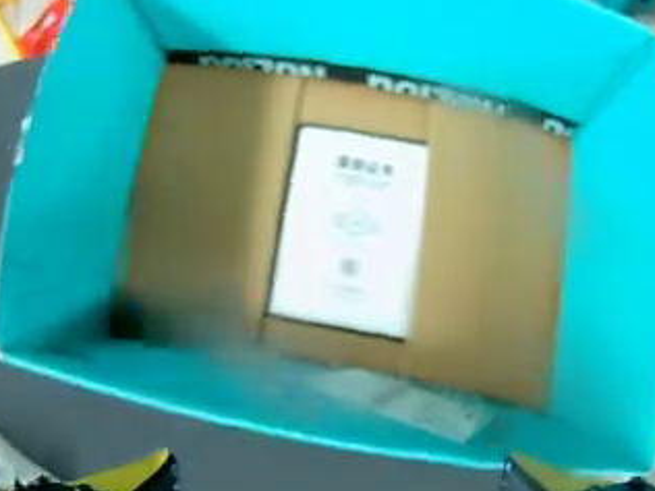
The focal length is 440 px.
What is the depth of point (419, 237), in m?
0.35
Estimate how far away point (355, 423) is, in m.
0.22
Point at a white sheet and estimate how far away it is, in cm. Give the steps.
Location: (353, 235)
Edges: (337, 329), (369, 134)
Apparent span = sqrt((369 - 337)^2 + (329 - 134)^2) = 198 px
True span: about 16.4 cm
Depth = focal length * true span / apparent span = 440 * 16.4 / 198 = 36.4 cm
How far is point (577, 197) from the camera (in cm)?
33.2
